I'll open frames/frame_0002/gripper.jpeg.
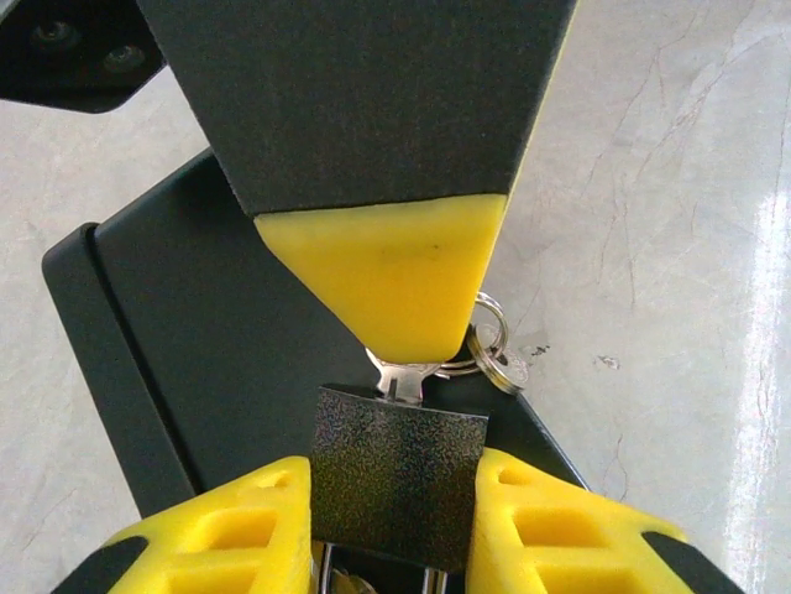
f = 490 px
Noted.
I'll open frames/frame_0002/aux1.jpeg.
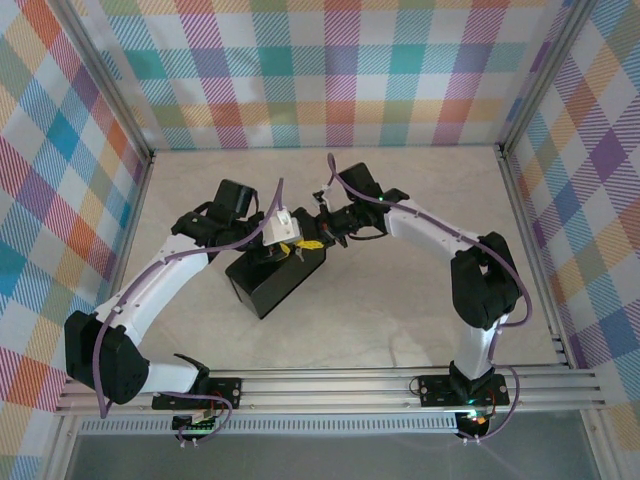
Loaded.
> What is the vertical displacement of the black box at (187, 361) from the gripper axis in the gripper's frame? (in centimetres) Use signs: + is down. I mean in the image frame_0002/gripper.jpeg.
-0.7
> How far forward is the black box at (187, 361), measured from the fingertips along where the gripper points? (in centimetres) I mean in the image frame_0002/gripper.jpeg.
3.2
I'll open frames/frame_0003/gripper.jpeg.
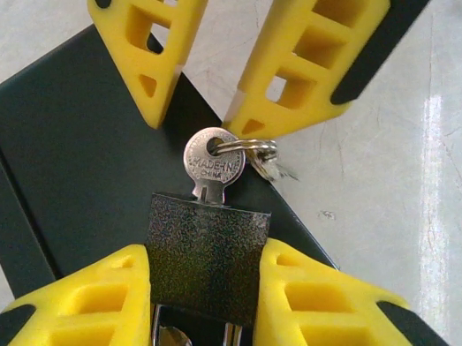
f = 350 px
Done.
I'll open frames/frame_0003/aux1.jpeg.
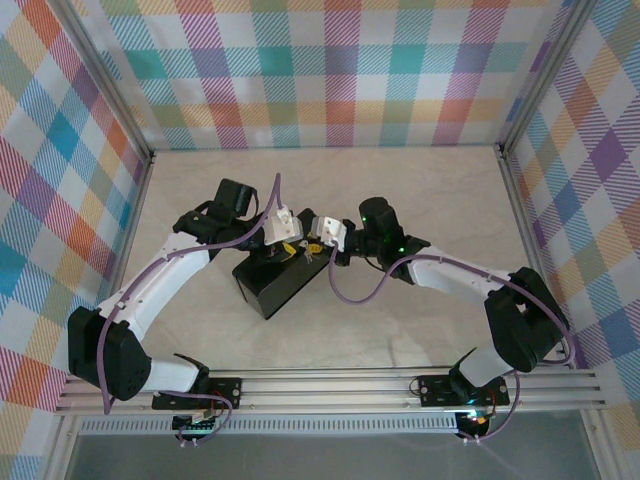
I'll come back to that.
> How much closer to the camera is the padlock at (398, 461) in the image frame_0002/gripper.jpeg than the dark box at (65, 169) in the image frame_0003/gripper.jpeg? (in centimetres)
3.3
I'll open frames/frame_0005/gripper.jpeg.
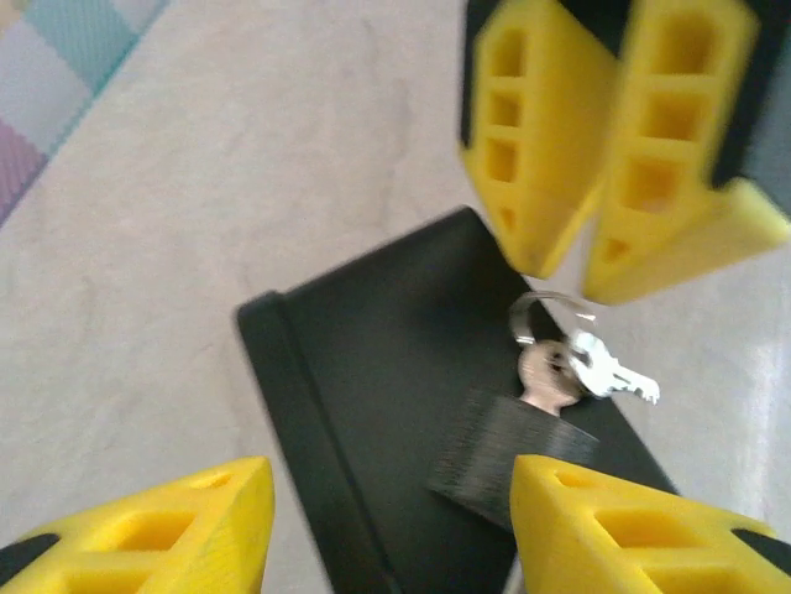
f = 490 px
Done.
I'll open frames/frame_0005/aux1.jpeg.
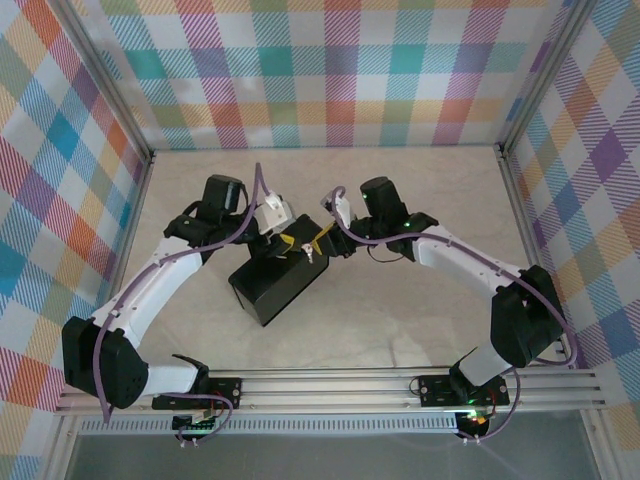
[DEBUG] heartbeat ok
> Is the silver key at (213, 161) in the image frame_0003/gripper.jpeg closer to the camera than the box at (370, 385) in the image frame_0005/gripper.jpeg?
Yes
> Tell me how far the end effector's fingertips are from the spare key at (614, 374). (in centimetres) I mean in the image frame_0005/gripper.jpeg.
6.8
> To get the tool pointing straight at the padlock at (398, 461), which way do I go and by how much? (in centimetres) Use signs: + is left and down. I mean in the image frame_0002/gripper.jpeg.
(-0.1, -1.0)
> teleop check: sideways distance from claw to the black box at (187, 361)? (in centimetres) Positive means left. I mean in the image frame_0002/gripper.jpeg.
+5.0
